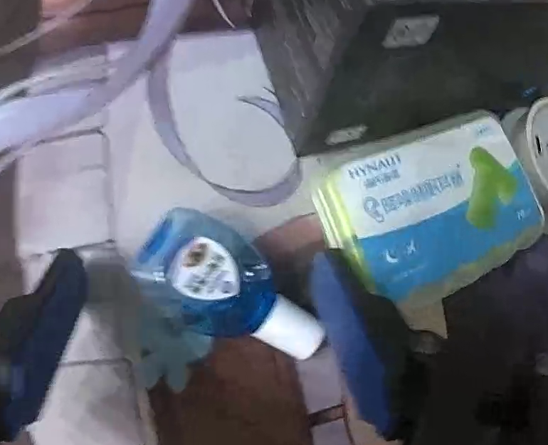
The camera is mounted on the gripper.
what is distance of the green-blue earplug box located at (433,202) to the camera
[inches]
5.0 inches
Please tell me the depth of the small blue bottle located at (206,280) as seen from the camera. [inches]
4.3 inches
Which is farther out, the spot at (55,260) or the spot at (299,265)?
the spot at (299,265)
Which is the closer of the two, the spot at (386,402) or the black open box located at (433,46)?
the spot at (386,402)
is the spot at (375,296) nearer to camera compared to the spot at (122,313)
yes
I'd like the distance from the camera to the spot at (55,426). [inches]
4.2 inches
How much distance separates the camera from the spot at (74,401), in inches?
4.3 inches
